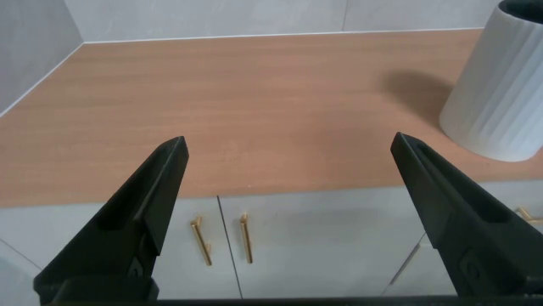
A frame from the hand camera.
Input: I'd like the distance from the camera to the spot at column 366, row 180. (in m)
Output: 0.416 m
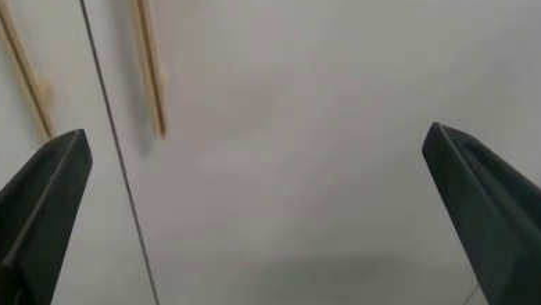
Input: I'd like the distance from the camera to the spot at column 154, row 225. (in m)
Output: 0.435 m
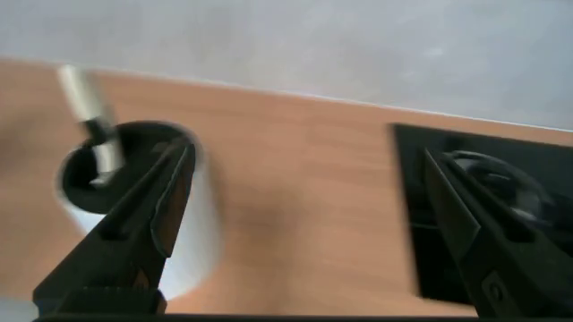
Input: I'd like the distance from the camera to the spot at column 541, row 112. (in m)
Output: 0.743 m
